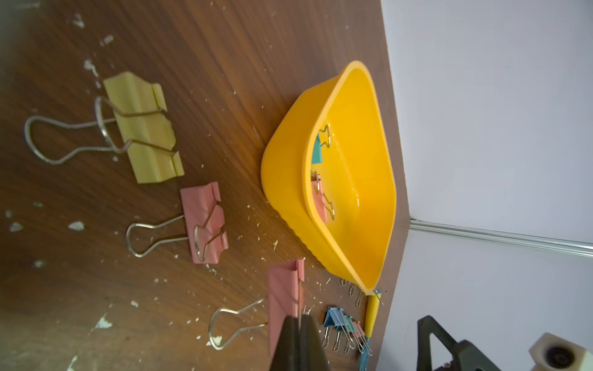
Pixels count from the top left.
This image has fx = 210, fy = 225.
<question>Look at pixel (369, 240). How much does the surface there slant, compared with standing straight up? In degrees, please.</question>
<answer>roughly 5 deg</answer>
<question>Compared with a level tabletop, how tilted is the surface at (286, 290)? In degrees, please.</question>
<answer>roughly 88 deg</answer>
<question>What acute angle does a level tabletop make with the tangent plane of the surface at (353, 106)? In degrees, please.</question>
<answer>roughly 81 deg</answer>
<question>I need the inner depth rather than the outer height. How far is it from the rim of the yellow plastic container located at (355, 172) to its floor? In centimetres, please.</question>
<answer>roughly 6.7 centimetres</answer>
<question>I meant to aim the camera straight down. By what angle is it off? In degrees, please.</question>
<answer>roughly 51 deg</answer>
